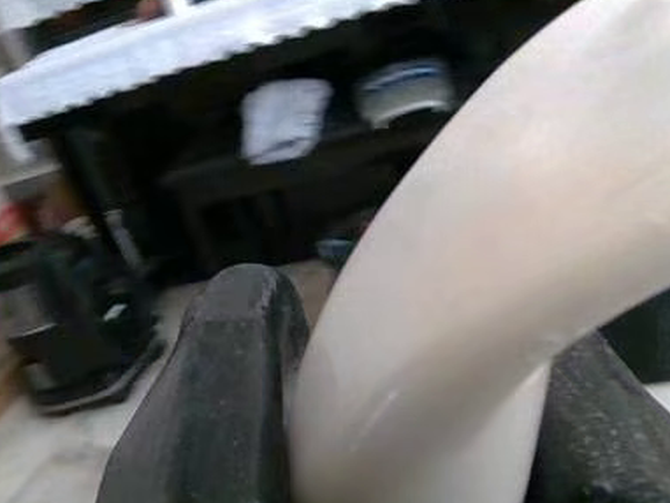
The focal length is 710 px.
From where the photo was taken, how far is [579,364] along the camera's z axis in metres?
0.070

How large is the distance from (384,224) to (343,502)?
2.6 centimetres

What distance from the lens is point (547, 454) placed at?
0.208 ft

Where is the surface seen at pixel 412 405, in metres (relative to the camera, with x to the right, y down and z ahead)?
(0.006, 0.013, 0.059)

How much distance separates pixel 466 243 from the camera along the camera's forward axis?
2.54 inches

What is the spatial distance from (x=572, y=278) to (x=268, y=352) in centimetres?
3.0

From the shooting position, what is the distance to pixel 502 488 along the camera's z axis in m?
0.060

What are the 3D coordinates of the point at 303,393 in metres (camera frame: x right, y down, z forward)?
(-0.003, 0.013, 0.064)

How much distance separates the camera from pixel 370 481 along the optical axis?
59mm

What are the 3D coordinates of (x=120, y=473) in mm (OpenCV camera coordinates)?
(-20, 20, 63)

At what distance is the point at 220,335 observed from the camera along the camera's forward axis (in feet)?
0.236

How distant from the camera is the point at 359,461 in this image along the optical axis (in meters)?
0.059

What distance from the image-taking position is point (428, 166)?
0.071 meters

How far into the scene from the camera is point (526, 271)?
61 millimetres

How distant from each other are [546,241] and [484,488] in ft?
0.070
